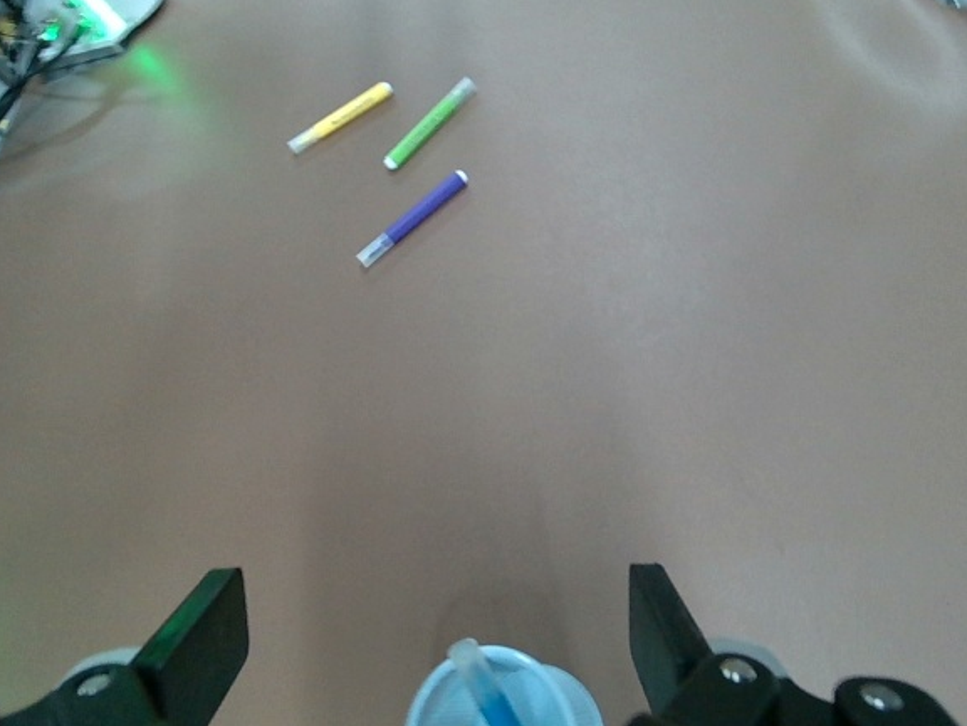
### Is the separation between the blue cup at pixel (427, 708) and the tool tip below 0.46 meters? Reply YES or NO.
YES.

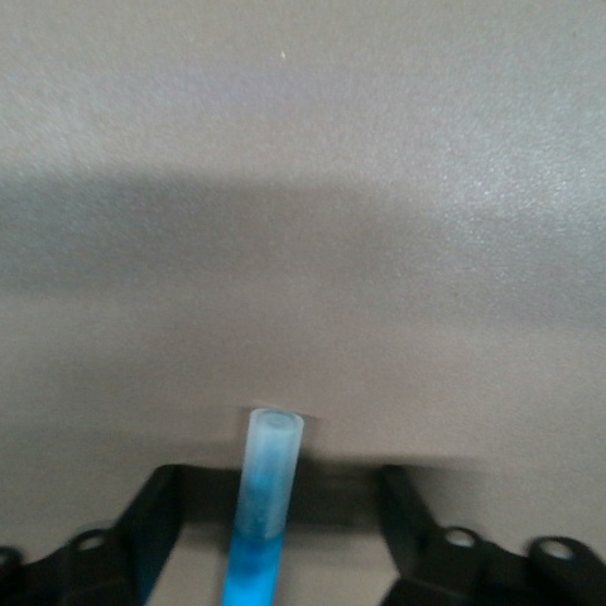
### Is the separation between the blue marker at pixel (267, 493) and the tool tip below 0.01 meters? Reply YES or NO.
NO.

